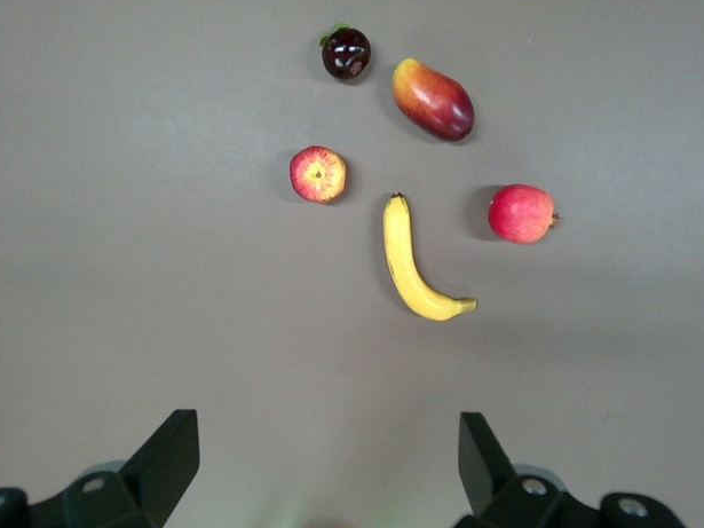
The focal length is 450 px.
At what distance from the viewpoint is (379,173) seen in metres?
0.609

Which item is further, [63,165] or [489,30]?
[63,165]

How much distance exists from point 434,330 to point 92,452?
576 mm

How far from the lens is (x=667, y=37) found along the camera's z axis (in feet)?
1.836

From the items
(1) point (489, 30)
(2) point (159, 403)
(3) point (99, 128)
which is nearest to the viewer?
(1) point (489, 30)

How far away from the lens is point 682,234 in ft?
1.962

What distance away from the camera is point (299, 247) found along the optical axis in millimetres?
632

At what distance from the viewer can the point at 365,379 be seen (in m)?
0.659

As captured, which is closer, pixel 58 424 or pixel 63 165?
pixel 63 165

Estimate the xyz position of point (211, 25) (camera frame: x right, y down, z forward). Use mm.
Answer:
(-187, -316, 589)

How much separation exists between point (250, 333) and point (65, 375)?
0.302m

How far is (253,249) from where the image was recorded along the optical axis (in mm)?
636

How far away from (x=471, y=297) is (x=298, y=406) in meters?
0.305

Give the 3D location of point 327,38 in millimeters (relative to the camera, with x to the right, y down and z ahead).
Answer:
(-30, -279, 549)

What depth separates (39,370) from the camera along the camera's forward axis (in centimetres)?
68.5

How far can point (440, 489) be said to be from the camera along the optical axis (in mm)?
682

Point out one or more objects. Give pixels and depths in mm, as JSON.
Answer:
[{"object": "banana", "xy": [411, 262], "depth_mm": 596}]

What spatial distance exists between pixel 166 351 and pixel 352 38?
0.509 m
